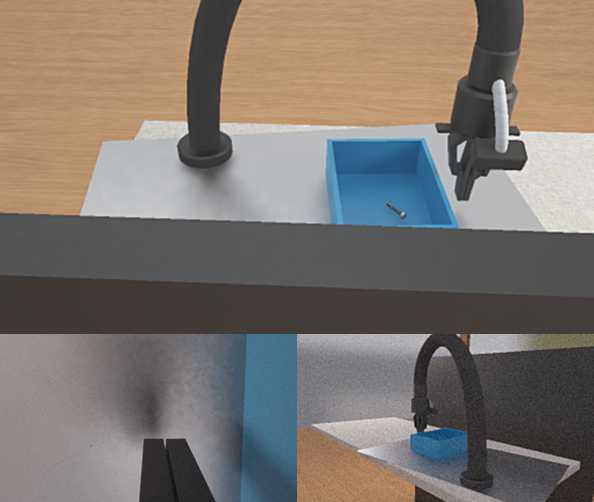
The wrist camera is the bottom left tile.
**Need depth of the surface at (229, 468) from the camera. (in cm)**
Roughly 14.4 centimeters.

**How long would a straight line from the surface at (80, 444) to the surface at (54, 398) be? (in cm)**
Roughly 2.5 centimeters.

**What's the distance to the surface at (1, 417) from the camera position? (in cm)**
Roughly 12.9 centimeters.

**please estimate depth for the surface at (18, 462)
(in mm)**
Roughly 137 millimeters.

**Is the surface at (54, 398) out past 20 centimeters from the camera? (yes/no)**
No.

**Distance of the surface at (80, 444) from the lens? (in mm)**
Roughly 136 millimeters.

